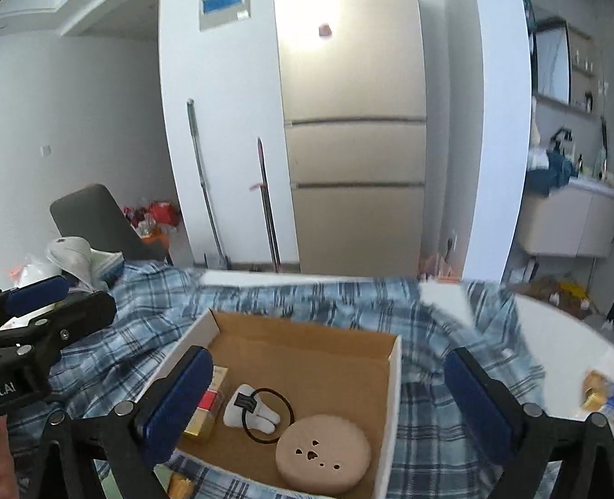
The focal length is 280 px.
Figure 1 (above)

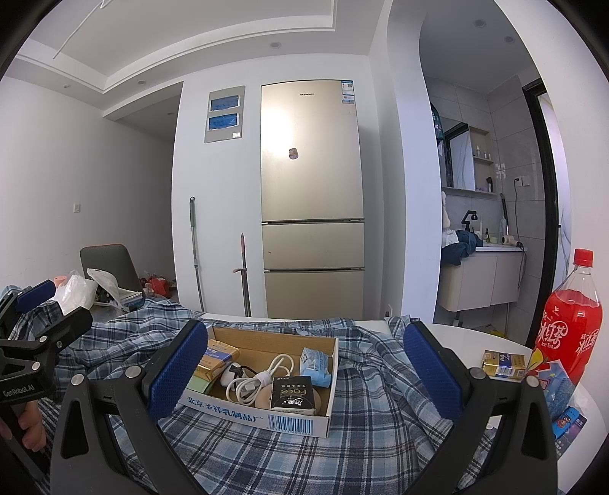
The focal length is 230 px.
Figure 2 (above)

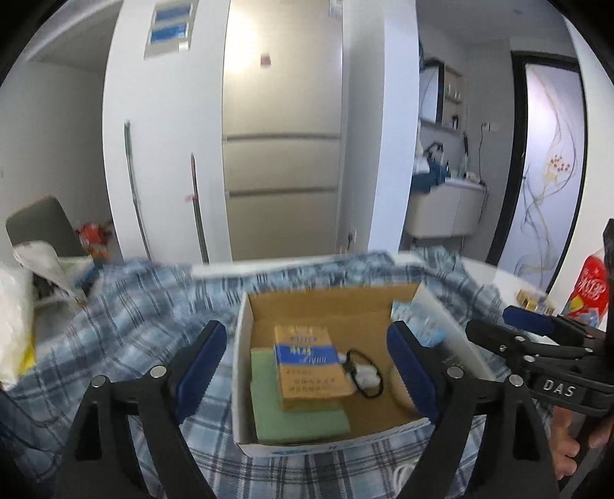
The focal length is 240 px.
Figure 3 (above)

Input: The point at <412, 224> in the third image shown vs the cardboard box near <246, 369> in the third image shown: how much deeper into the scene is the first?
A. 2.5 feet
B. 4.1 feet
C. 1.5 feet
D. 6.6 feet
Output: B
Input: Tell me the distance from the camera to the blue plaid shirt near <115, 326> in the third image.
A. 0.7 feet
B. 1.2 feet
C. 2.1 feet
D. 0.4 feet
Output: A
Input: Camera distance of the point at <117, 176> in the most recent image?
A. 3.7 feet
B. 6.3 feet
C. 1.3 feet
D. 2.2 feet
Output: A
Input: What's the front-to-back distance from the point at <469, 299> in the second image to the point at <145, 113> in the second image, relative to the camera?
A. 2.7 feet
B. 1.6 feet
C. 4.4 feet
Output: A
